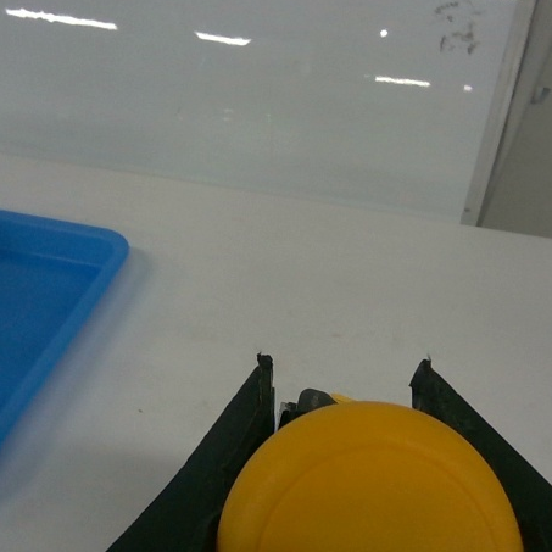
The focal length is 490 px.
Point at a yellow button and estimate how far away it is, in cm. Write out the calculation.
Pixel: (358, 475)
Edge pixels: (238, 477), (495, 477)
Span in the image = 495 - 238 = 257 px
True span ≈ 3.4 cm
Distance from the camera = focal length × true span / span in the image = 490 × 3.4 / 257 = 6.5 cm
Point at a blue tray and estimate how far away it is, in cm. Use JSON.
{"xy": [39, 274], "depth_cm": 44.7}
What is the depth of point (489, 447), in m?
0.072
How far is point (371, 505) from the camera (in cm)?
6.0
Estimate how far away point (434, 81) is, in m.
0.540
